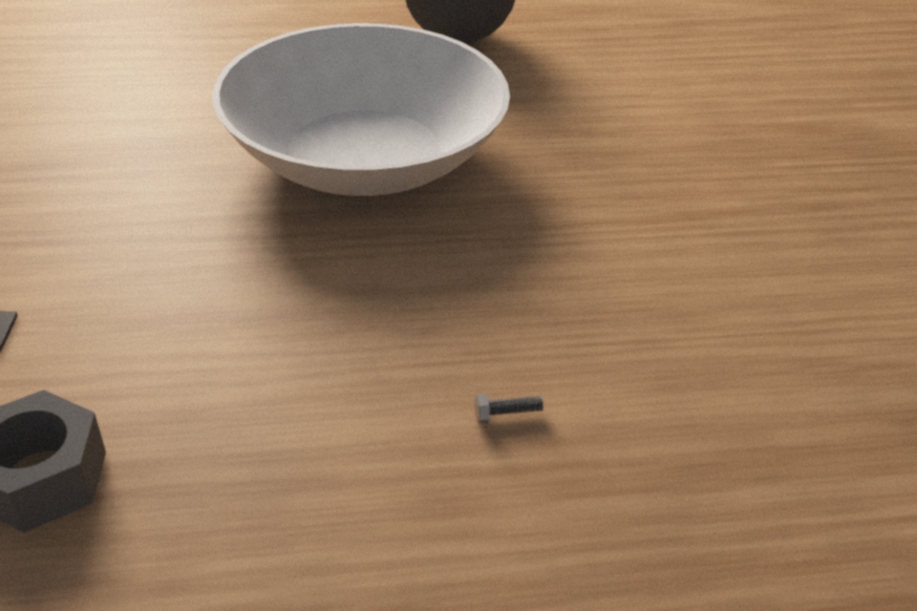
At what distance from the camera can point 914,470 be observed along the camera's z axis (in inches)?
13.93

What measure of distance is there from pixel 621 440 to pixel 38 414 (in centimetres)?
20.1

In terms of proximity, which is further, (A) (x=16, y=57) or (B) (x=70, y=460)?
(A) (x=16, y=57)

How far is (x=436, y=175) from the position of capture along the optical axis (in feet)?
1.454

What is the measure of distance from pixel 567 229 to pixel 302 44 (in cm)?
17.4

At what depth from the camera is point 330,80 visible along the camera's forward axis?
1.706 feet

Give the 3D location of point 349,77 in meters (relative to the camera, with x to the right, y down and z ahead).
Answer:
(-0.057, -0.119, 0.523)

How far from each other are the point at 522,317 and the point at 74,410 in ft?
0.572

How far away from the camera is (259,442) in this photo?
352 millimetres

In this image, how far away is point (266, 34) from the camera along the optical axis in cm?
59.1

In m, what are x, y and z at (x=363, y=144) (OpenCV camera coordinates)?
(-0.047, -0.080, 0.495)

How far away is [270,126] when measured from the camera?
0.491 meters

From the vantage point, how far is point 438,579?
1.026ft

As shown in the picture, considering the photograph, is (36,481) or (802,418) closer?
(36,481)

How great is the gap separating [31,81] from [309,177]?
0.209 metres

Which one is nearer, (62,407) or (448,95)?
(62,407)

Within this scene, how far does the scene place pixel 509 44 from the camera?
0.593 metres
